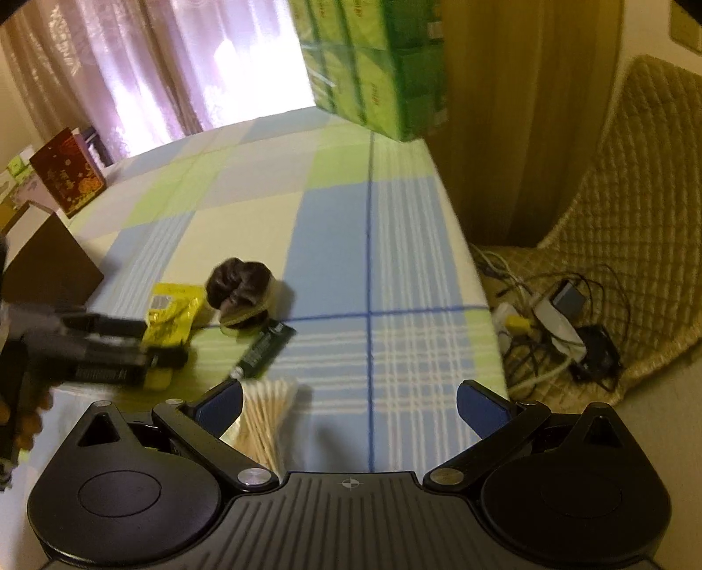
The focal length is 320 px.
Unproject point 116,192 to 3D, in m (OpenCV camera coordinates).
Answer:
(-0.437, -0.210, 0.480)

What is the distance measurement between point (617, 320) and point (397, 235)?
1.706 ft

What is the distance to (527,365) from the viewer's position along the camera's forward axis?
0.521m

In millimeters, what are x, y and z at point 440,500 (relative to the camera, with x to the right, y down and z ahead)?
(17, 36, 51)

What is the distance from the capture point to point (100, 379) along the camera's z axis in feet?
0.508

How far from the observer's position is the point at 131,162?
0.557 m

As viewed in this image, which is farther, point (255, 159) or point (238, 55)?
point (238, 55)

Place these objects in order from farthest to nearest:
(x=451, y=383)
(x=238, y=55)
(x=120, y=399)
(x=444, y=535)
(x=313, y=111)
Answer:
1. (x=238, y=55)
2. (x=313, y=111)
3. (x=120, y=399)
4. (x=451, y=383)
5. (x=444, y=535)

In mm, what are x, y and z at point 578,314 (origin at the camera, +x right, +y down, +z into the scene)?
(462, 22, 540)

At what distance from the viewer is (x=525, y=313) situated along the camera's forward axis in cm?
53.8

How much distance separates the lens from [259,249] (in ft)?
1.045

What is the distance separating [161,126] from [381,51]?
4.718ft

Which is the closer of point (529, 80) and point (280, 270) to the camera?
point (280, 270)

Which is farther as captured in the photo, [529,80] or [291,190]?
[529,80]

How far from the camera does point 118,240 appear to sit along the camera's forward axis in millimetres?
385

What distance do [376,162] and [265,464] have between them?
34.9cm

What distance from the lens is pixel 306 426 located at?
211mm

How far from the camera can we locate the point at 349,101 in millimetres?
428

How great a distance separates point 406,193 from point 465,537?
0.336m

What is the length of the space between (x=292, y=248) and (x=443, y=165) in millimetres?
481

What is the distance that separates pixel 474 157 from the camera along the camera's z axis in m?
0.617

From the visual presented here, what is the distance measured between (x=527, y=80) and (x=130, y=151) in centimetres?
178.9

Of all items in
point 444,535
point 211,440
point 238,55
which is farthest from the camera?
point 238,55
